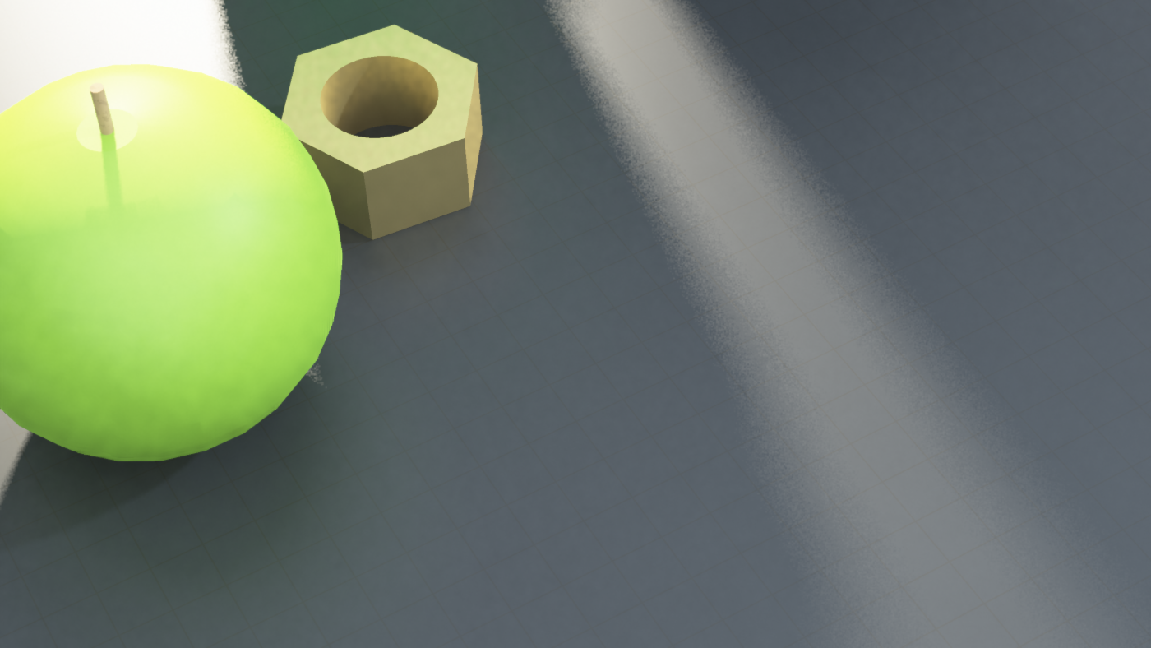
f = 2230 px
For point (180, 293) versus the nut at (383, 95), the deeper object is the nut at (383, 95).
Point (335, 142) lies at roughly 45.6 centimeters from the camera.
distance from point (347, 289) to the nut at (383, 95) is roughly 4.9 centimeters
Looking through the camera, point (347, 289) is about 45.7 centimeters away.
